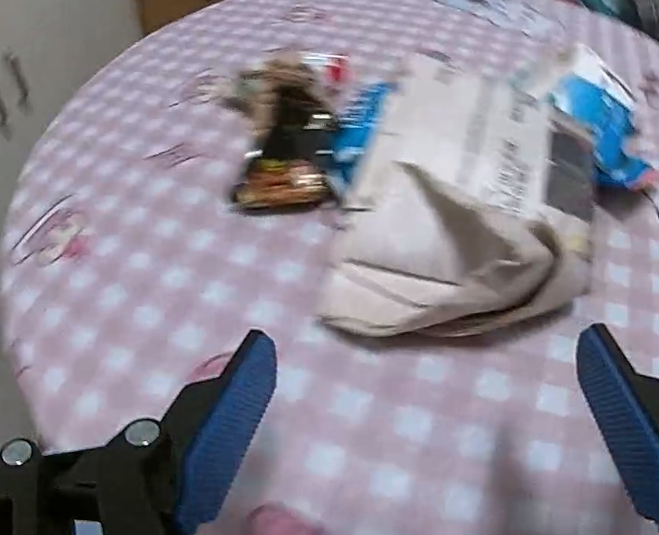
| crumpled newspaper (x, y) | (461, 217) |
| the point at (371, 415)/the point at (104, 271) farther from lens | The point at (104, 271). |
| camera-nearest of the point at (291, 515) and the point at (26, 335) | The point at (291, 515). |
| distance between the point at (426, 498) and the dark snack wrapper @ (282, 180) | 16cm. |
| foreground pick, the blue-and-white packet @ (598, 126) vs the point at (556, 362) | The point at (556, 362). |
